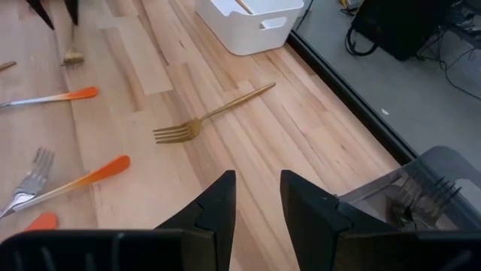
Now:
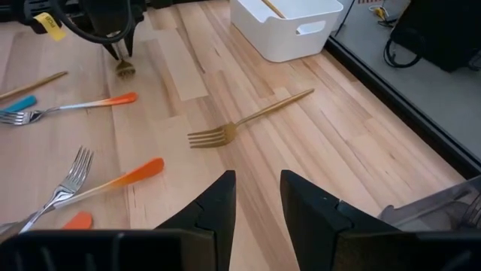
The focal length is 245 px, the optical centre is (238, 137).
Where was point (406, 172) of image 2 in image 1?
[354, 161]
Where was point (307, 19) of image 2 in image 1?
[270, 15]
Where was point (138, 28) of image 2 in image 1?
[95, 14]
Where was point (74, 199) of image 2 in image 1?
[36, 200]
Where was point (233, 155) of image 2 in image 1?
[198, 150]
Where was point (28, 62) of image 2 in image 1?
out of view
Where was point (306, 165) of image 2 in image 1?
[267, 157]
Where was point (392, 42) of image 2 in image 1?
[353, 30]
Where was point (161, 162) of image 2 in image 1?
[127, 160]
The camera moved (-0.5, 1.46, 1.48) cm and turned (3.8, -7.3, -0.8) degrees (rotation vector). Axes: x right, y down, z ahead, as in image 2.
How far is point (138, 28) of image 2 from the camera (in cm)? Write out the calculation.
Same point in image 1: (95, 14)
Lens distortion: small
Corrected for the turn = (95, 14) rotated by (-3.8, 7.3, 0.8) degrees = (139, 39)
Disparity in y = 39 − 28 = 11 px
Pixels from centre = 39 − 137 = -98 px
Depth = (focal length × move down − pixels from centre × move ahead) / disparity = (245 × 1.46 − (-98) × 1.48) / 11 = (357.7 − (-145.04)) / 11 = 502.74 / 11 = 45.7 cm
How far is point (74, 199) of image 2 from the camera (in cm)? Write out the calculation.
Same point in image 1: (36, 200)
Lens distortion: small
Corrected for the turn = (36, 200) rotated by (-3.8, 7.3, 0.8) degrees = (80, 209)
Disparity in y = 209 − 199 = 10 px
Pixels from centre = 209 − 137 = 72 px
Depth = (focal length × move down − pixels from centre × move ahead) / disparity = (245 × 1.46 − 72 × 1.48) / 10 = (357.7 − 106.56) / 10 = 251.14 / 10 = 25.1 cm
